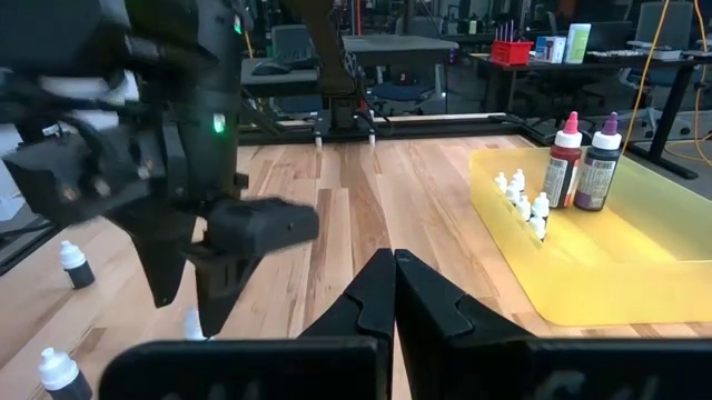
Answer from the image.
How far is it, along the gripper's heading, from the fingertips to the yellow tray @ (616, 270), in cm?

It's 13.4 centimeters.

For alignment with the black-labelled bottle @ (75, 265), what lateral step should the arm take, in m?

About 0.267 meters to the left, I think.

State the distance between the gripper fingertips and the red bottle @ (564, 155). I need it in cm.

41.1 centimeters in a straight line.

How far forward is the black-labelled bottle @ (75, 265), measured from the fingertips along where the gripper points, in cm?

Close to 18.6 centimeters.

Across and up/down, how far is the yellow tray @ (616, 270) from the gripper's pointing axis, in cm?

The gripper should go 17.7 centimeters to the right and 8.6 centimeters down.

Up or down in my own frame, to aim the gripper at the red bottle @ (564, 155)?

In the gripper's frame, the vertical direction toward the red bottle @ (564, 155) is down.

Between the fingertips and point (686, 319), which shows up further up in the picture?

In the picture, the fingertips appear further up.

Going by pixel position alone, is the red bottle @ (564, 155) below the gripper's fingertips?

No.

